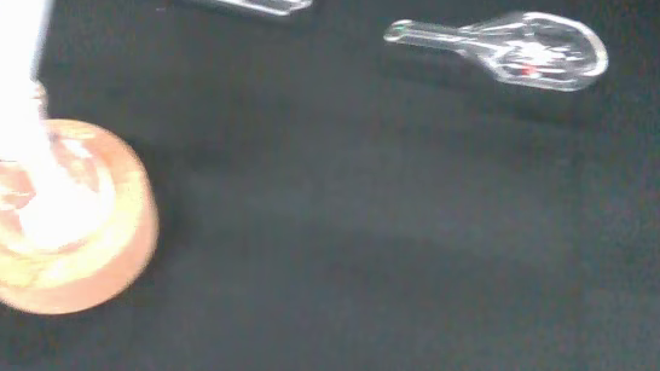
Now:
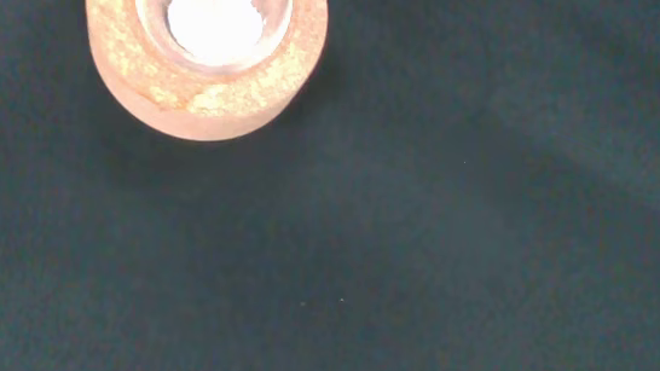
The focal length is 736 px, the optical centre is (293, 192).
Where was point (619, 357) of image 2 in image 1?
out of view
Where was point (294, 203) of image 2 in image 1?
[162, 341]
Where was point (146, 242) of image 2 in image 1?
out of view
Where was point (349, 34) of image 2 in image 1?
[185, 192]
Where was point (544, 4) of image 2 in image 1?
[348, 121]
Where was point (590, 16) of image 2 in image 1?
[391, 119]
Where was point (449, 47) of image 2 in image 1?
[273, 177]
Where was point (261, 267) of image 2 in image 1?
out of view
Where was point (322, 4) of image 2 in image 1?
[136, 173]
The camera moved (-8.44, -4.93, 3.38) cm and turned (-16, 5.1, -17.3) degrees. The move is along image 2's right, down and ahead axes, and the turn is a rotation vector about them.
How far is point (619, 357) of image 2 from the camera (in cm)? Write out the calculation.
In image 1: out of view, so can't triangulate
Depth ≈ 28.9 cm
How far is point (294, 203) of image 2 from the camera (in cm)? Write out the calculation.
In image 1: (162, 341)
Lens distortion: small
With the camera's turn undone = (162, 341) rotated by (16, -5.1, 17.3) degrees = (87, 81)
Disparity in x = 87 − 294 = -207 px
Pixels from centre = 87 − 293 = -206 px
Depth = (focal length × move right − pixels from centre × move ahead) / disparity = (736 × (-8.44) − (-206) × 3.38) / (-207) = (-6211.84 − (-696.28)) / (-207) = -5515.56 / (-207) = 26.6 cm
